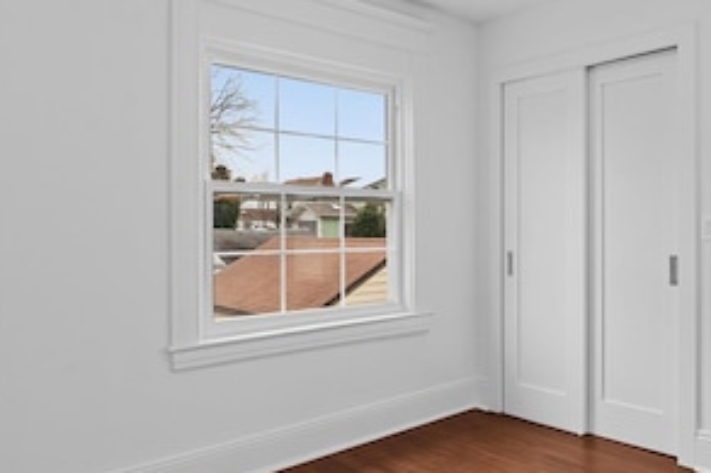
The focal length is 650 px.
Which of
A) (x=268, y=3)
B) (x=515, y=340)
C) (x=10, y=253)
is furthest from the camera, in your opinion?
(x=515, y=340)

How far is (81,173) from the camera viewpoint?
2979 millimetres

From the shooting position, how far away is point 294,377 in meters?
3.55

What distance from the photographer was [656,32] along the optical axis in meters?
3.24

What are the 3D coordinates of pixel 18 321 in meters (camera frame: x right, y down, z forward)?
(-1.25, 0.33, 2.84)

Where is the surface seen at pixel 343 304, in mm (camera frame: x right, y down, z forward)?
(-32, 399, 3896)

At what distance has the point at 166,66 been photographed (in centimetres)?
318

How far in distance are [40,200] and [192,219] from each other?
61 cm

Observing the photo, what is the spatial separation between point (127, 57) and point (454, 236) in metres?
2.14

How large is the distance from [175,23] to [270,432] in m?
2.02

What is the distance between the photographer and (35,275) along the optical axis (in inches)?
113

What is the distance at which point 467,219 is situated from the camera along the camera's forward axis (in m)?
4.32

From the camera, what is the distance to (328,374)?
12.1 ft

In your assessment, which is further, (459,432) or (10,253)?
(459,432)

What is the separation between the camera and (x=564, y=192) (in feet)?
12.6

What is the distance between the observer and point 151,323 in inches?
124

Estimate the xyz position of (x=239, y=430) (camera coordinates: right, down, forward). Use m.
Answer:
(-0.53, 0.95, 3.36)

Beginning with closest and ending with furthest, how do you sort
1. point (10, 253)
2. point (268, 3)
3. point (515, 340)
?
1. point (10, 253)
2. point (268, 3)
3. point (515, 340)

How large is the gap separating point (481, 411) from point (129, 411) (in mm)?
2221

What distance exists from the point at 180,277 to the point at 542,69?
2397mm

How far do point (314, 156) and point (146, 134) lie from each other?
93 centimetres

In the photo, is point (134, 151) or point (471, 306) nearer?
point (134, 151)
